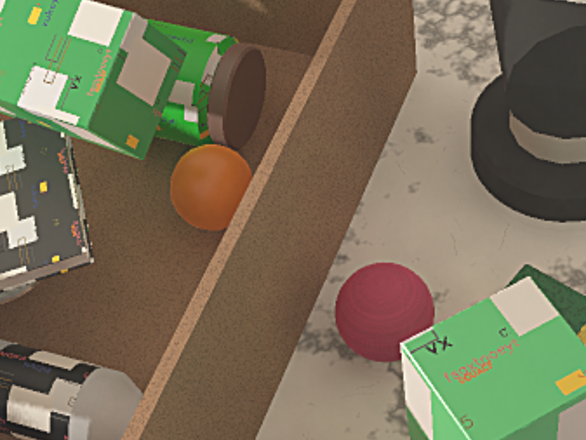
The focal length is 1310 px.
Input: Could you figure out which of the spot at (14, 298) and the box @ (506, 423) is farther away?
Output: The spot at (14, 298).
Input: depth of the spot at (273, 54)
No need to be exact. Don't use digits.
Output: One hundred seven centimetres.
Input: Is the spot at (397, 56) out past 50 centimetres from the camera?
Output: Yes.
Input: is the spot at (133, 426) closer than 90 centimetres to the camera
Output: Yes.
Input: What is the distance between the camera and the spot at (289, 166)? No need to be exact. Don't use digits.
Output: Eighty-one centimetres.
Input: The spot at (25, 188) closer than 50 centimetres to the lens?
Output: No.
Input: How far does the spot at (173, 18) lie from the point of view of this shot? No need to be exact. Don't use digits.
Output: One hundred ten centimetres.
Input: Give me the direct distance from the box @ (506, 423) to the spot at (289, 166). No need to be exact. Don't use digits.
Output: Twenty-five centimetres.
